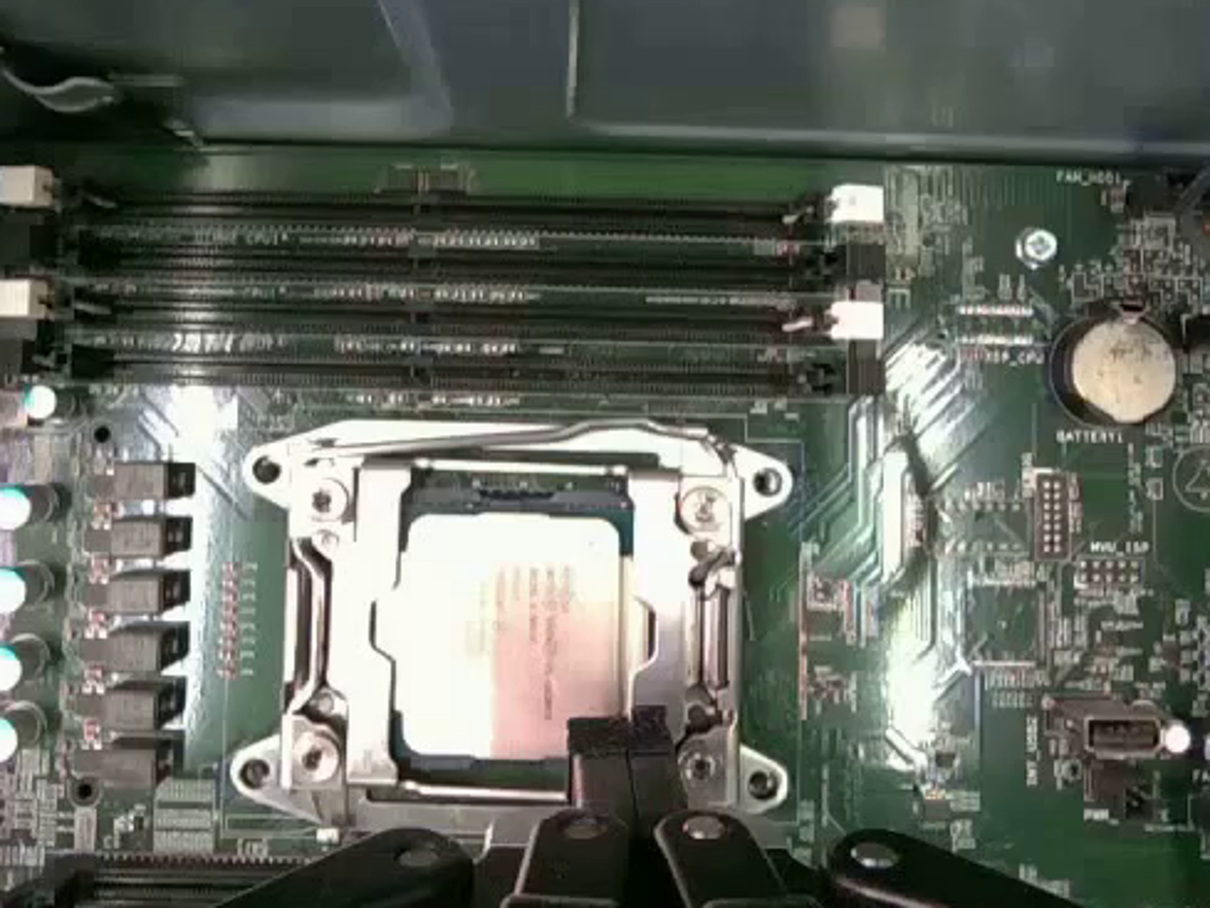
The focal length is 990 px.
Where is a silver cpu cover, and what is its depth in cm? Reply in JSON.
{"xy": [501, 585], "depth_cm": 17.9}
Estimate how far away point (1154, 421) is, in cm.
18.6
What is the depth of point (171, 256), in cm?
18.8
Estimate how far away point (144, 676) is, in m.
0.182
